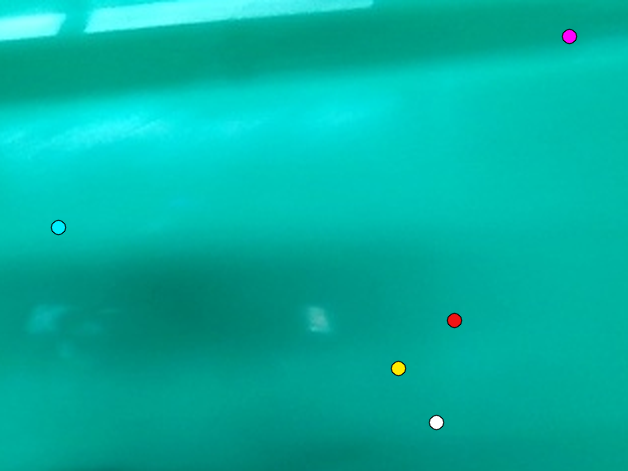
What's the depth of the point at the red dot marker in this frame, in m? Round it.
0.21 m
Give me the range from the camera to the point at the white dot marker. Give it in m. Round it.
0.22 m
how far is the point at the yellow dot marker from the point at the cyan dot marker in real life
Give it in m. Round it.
0.10 m
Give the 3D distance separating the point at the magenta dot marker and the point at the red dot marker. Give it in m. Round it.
0.08 m
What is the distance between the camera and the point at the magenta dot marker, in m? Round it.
0.20 m
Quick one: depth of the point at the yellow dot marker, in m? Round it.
0.21 m
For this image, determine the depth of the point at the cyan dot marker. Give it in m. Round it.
0.19 m
